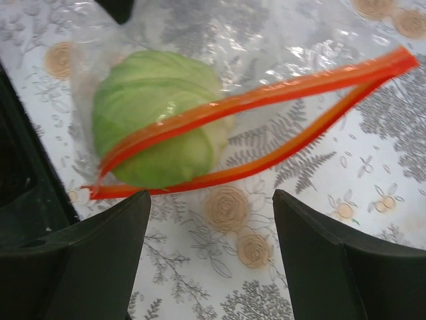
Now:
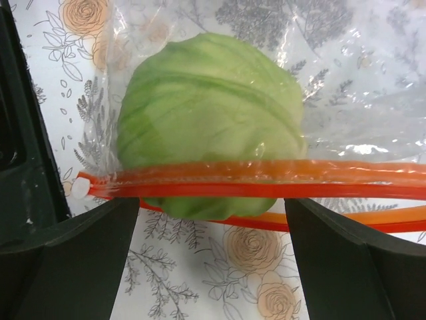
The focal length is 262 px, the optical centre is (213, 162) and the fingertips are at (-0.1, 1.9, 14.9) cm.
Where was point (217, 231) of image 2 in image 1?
[194, 203]
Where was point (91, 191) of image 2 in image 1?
[92, 196]
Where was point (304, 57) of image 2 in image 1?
[236, 53]
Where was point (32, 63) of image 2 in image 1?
[29, 108]
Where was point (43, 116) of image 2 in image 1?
[44, 145]
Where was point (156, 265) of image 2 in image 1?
[151, 241]
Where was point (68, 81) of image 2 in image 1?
[59, 115]
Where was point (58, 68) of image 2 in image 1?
[49, 106]
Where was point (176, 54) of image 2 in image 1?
[116, 72]
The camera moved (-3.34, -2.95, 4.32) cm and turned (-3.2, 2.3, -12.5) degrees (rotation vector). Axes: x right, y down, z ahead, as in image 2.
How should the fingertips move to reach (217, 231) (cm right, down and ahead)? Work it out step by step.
Match in image 1: (194, 203)
Lens distortion: small
Without the rotation = (194, 203) rotated by (3.2, -2.3, 12.5) degrees = (177, 182)
Shift in y = 182 - 231 = -49 px
Pixels from centre = 182 - 162 = 20 px
Depth = (focal length × move down - pixels from centre × move ahead) / shift = (262 × (-2.95) - 20 × 4.32) / (-49) = (-772.9 - 86.4) / (-49) = -859.3 / (-49) = 17.5 cm
Right of the camera = (x - centre x) × depth / focal length = (217 - 213) × 17.5 / 262 = 0.3 cm
Down from the camera = (y - centre y) × depth / focal length = (231 - 162) × 17.5 / 262 = 4.6 cm
Offset = (right, down, depth) - fingertips = (0.3, 4.6, 17.5) - (-0.1, 1.9, 14.9) = (0.4, 2.7, 2.6) cm
Between the fingers? no
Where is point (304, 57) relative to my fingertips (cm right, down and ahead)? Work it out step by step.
Match in image 1: (236, 53)
Lens distortion: small
Without the rotation = (236, 53) rotated by (3.2, -2.3, 12.5) degrees = (251, 43)
Shift in x = 251 - 304 = -53 px
Pixels from centre = 251 - 213 = 38 px
Depth = (focal length × move right - pixels from centre × move ahead) / shift = (262 × (-3.34) - 38 × 4.32) / (-53) = (-875.08 - 164.16) / (-53) = -1039.24 / (-53) = 19.6 cm
Right of the camera ≈ 6.9 cm
Down from the camera ≈ -8.0 cm
Offset = (right, down, depth) - fingertips = (6.9, -8.0, 19.6) - (-0.1, 1.9, 14.9) = (7.0, -9.9, 4.7) cm
Between the fingers? no
